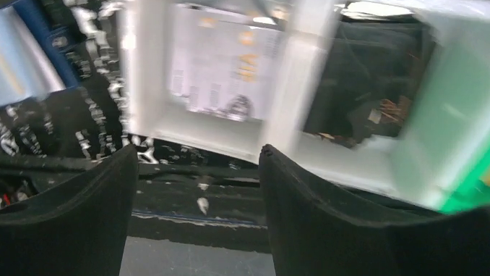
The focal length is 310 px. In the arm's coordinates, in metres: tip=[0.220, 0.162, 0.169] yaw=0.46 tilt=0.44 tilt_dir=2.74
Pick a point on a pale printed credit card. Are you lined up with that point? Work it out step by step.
Pale printed credit card: pixel (223, 63)
Spot straight below the gripper: (245, 49)
Offset right in the picture ≈ -0.018 m
Offset up in the picture ≈ -0.014 m
Picture right, in the arm's axes = (cos(yaw), sin(yaw)) = (cos(0.46), sin(0.46)) = (0.896, 0.444)
Picture up, in the arm's axes = (-sin(yaw), cos(yaw)) = (-0.444, 0.896)
Move = offset right × picture right + offset up × picture up = -0.018 × (0.896, 0.444) + (-0.014) × (-0.444, 0.896) = (-0.010, -0.021) m
Target = tip + move = (0.220, 0.162) + (-0.010, -0.021) = (0.210, 0.141) m
Length of the move = √((-0.010)² + (-0.021)²) = 0.023 m
Lined up (within 0.02 m)? 0.023 ≥ 0.02, so no
